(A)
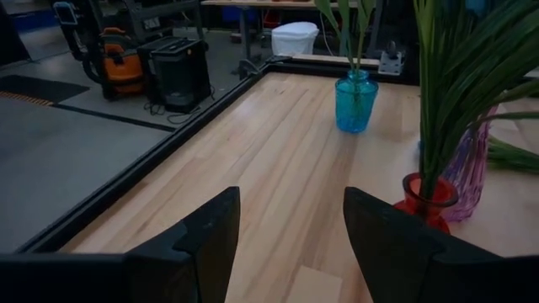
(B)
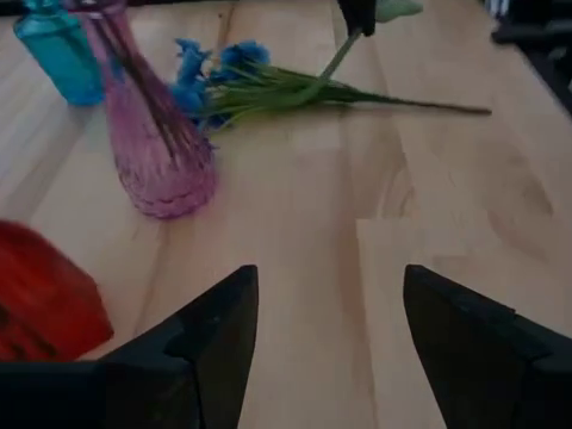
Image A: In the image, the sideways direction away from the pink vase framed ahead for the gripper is left.
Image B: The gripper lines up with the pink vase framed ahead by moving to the left.
